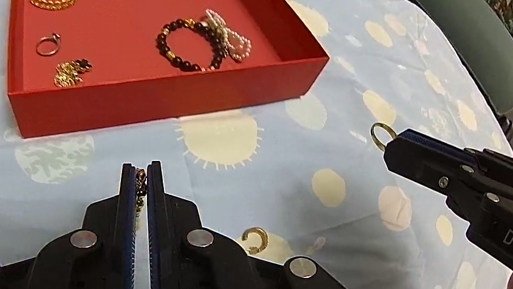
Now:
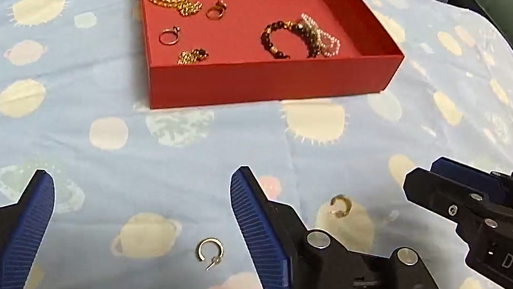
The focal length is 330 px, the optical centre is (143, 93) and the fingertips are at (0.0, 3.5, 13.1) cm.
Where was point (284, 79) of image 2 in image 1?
[182, 92]
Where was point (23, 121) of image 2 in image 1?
out of view
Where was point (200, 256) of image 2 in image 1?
out of view
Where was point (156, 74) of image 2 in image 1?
[18, 102]
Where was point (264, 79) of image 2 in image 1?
[157, 95]
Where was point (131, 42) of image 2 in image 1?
[5, 55]
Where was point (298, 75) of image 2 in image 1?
[200, 86]
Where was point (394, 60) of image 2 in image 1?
[317, 63]
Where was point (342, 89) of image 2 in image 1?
[255, 98]
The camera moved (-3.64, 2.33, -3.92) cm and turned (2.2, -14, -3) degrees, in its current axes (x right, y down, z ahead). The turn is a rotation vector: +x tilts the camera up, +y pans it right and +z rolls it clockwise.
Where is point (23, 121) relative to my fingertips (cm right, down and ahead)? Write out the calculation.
Same point in image 1: out of view, so can't triangulate
Depth by eye ≈ 25.5 cm
Right of the camera ≈ -9.8 cm
Down from the camera ≈ 2.3 cm
From the fingertips = (right, down, depth) − fingertips = (-9.8, 2.3, 25.5) − (0.0, 3.5, 13.1) = (-9.8, -1.2, 12.4) cm
Between the fingers? no
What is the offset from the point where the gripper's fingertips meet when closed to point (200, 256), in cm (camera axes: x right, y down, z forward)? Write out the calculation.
Same point in image 1: out of view, so can't triangulate
Depth by eye ≈ 18.7 cm
Right of the camera ≈ 3.6 cm
Down from the camera ≈ 10.3 cm
From the fingertips = (right, down, depth) − fingertips = (3.6, 10.3, 18.7) − (0.0, 3.5, 13.1) = (3.6, 6.8, 5.6) cm
Between the fingers? no
